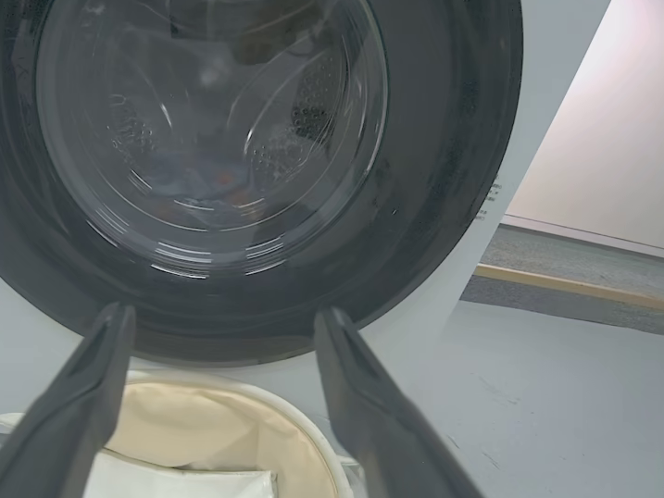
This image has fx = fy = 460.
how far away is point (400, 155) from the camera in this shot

42.1 cm

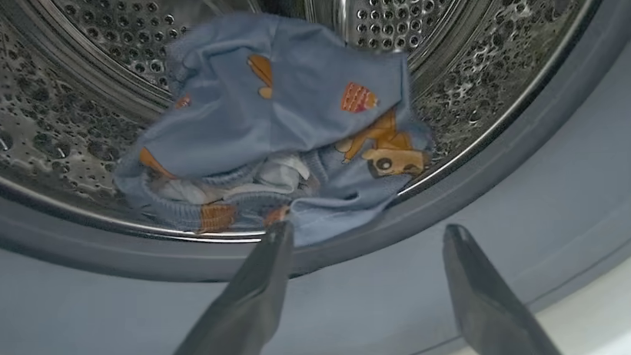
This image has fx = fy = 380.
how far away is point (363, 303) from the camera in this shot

17.3 cm

